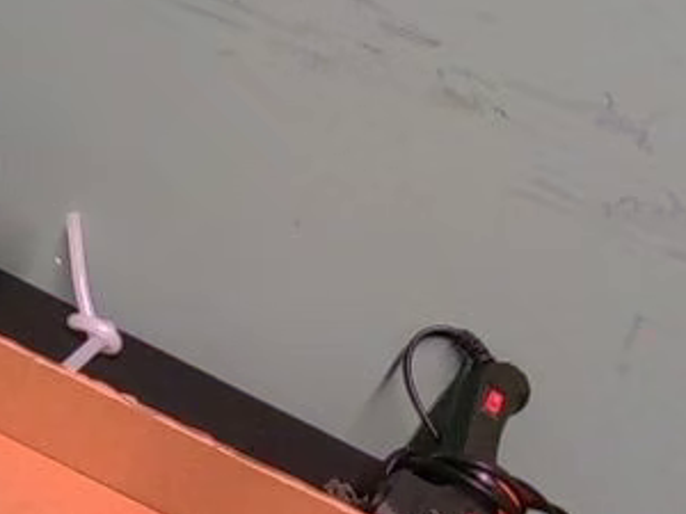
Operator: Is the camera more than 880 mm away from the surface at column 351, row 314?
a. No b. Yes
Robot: a. No
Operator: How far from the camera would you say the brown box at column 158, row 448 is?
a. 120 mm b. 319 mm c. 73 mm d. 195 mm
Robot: b. 319 mm
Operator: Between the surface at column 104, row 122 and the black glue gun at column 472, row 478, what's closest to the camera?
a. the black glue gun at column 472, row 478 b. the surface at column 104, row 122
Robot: a. the black glue gun at column 472, row 478
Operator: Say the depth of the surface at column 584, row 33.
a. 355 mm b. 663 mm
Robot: a. 355 mm
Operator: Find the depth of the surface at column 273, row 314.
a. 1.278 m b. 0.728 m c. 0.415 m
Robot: c. 0.415 m
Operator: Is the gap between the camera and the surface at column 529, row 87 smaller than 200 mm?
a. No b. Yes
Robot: a. No
